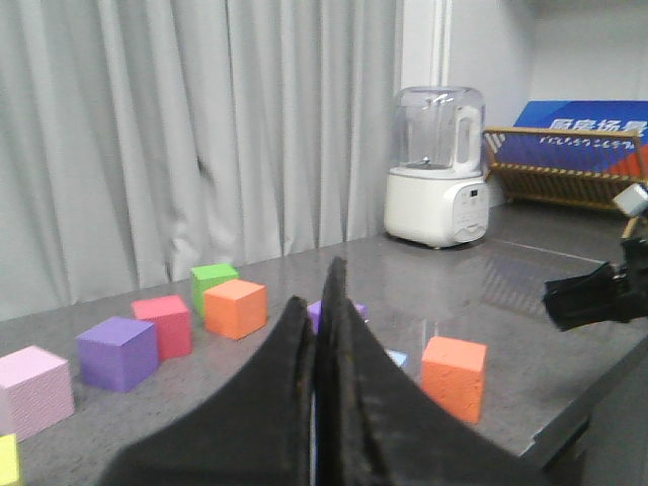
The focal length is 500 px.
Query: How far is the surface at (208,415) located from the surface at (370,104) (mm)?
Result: 1134
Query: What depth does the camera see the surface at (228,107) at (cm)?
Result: 90.4
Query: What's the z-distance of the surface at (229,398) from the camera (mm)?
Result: 74
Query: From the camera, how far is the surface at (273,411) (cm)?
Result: 7.0
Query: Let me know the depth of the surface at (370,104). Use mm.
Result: 1156
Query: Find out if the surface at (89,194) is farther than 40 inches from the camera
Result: no
